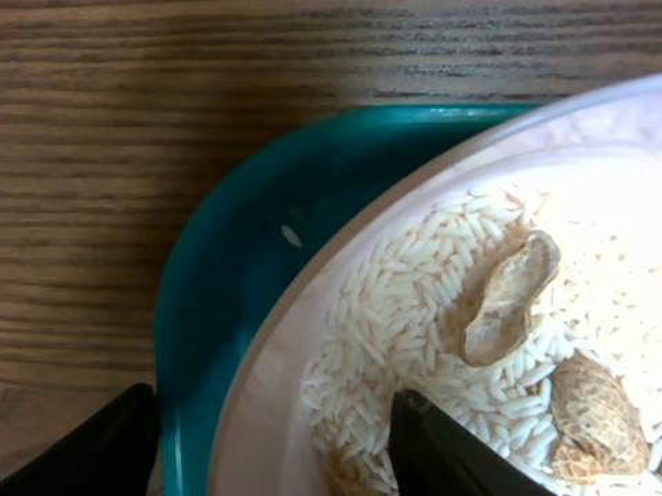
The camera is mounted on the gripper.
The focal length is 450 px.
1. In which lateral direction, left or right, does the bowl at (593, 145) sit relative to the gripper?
Right.
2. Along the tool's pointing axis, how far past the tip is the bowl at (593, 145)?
0.9 centimetres.
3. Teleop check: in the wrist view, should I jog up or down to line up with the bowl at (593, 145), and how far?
Up 5.4 centimetres.
